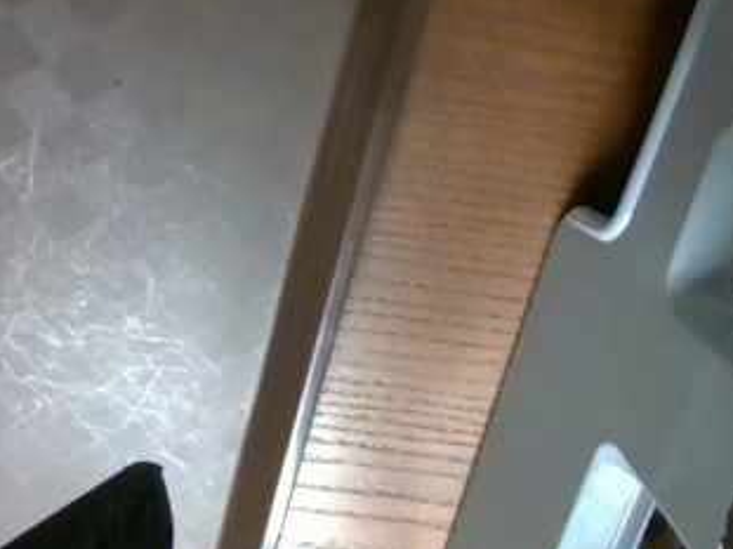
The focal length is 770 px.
<question>What depth would a depth sensor at the camera report for point (703,290)?
A: 14.3 cm B: 23.2 cm</question>
<answer>A</answer>
<question>Does point (630,236) or point (300,180) sit farther from the camera?
A: point (300,180) B: point (630,236)</question>
<answer>A</answer>
<question>What's the camera depth reading for point (562,366)?
A: 37.9 cm B: 8.8 cm C: 18.3 cm</question>
<answer>C</answer>
<question>Along the viewing direction, how far away is point (465,126)?
A: 30.6 cm B: 19.3 cm C: 48.7 cm</question>
<answer>B</answer>
<question>Depth estimate for point (255,53), please.
A: 18.2 cm B: 31.6 cm</question>
<answer>A</answer>
<question>What distance separates point (446,349) from the camera?
A: 5.7 cm B: 21.5 cm C: 11.1 cm</question>
<answer>B</answer>
